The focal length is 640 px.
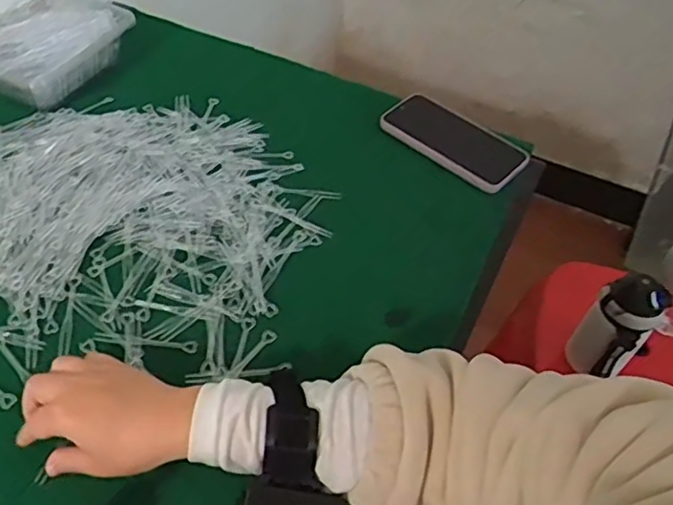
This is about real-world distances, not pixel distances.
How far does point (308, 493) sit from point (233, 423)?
0.229 ft

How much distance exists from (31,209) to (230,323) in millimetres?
231

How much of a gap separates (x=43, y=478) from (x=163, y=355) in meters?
0.127

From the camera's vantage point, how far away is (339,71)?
72.28 inches

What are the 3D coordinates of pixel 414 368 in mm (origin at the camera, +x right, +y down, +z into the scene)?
(52, 78, 437)

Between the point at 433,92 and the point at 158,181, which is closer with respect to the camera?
the point at 158,181

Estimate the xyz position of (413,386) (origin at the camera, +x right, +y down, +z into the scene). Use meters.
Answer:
(0.050, 0.088, 0.427)

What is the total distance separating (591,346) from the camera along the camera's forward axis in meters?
0.848

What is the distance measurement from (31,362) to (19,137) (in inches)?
11.08

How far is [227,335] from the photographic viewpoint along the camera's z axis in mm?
541

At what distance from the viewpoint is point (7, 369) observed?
49.9 centimetres

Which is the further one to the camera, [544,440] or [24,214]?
[24,214]

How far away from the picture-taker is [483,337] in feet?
4.725

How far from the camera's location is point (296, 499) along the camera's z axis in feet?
1.394

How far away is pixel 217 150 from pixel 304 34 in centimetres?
83.1

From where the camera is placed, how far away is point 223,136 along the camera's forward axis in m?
0.695

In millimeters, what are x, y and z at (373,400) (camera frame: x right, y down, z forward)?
(25, 100, 435)

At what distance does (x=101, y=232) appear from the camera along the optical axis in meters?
0.592

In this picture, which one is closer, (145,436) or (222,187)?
(145,436)

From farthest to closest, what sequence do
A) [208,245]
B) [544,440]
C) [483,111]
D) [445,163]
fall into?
[483,111], [445,163], [208,245], [544,440]

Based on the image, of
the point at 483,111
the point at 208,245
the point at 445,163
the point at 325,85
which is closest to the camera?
the point at 208,245

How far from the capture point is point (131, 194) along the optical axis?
620 millimetres

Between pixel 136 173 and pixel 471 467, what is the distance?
0.429 metres
